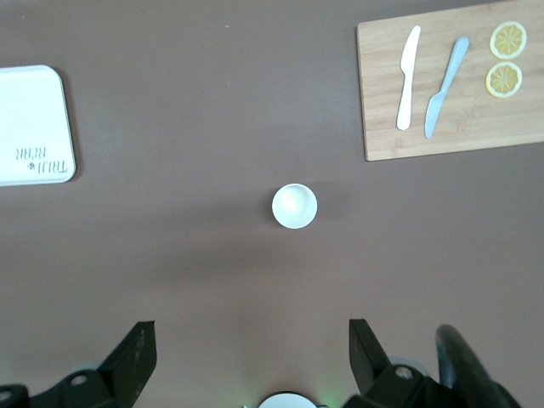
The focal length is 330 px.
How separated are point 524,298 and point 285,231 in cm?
49.5

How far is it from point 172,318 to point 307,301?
0.951ft

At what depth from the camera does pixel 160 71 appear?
611 mm

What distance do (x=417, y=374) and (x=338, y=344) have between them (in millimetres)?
639

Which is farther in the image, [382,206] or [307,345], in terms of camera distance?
[307,345]

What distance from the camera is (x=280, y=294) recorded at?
676mm

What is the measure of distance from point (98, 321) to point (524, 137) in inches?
36.35

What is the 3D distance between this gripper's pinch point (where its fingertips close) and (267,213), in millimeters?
486

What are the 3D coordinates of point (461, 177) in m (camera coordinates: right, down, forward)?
(0.351, -0.053, 0.613)

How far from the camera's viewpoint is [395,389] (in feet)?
0.32

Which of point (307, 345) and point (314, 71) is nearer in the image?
point (314, 71)

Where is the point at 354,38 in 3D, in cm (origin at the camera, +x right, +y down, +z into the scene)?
(14.4, -29.7, 58.1)

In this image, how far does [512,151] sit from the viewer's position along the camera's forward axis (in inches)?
23.59

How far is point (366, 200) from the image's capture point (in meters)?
0.63

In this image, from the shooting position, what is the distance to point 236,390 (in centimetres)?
72.1

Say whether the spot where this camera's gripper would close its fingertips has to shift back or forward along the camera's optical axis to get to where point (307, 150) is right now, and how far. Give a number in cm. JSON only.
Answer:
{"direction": "forward", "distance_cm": 45.8}

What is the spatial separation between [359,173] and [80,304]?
649mm

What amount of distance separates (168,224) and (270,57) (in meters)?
0.38

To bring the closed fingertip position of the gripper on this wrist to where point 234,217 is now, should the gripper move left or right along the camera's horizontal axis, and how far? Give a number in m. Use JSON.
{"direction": "left", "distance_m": 0.068}

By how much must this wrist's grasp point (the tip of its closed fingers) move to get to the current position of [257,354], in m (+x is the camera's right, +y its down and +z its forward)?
(-0.023, 0.259, 0.539)

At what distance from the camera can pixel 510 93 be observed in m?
0.57

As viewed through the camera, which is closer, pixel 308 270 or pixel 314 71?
pixel 314 71

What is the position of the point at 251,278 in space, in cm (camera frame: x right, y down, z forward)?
(-4.6, 14.9, 67.3)

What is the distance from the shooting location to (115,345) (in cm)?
71.8

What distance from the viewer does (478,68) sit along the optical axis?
570mm
